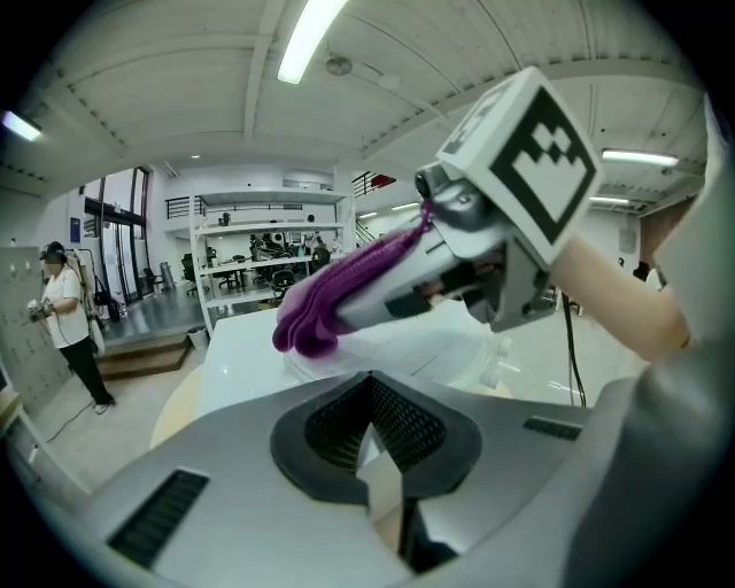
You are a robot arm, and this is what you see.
Distance of the cloth at [333, 298] from the lens? Report lengths in millimeters. A rough figure will do. Format: JSON
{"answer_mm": 141}
is the spot at [374, 292] closer than 90 mm to the camera
Format: JSON
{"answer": false}
How far are the spot at [449, 198] and the cloth at [333, 298] from each other? Report lengths in millimeters. A rough figure will do. Format: JSON
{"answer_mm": 116}
Okay, the spot at [418, 249] versus the spot at [397, 153]: which one's closer to the camera? Format: JSON
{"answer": "spot at [418, 249]"}
